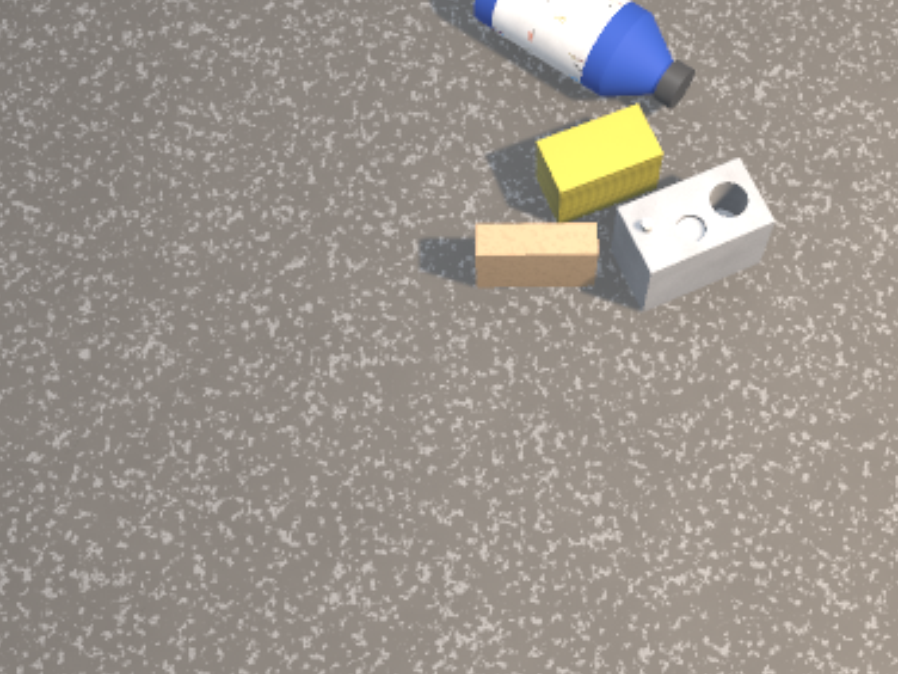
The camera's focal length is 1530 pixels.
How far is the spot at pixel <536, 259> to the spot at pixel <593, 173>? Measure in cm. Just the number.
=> 6.7
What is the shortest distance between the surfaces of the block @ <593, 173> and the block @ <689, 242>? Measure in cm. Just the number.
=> 2.7
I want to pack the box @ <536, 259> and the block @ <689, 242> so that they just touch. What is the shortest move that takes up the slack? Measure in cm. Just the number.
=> 1.2
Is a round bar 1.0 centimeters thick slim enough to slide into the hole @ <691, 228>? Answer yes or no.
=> yes
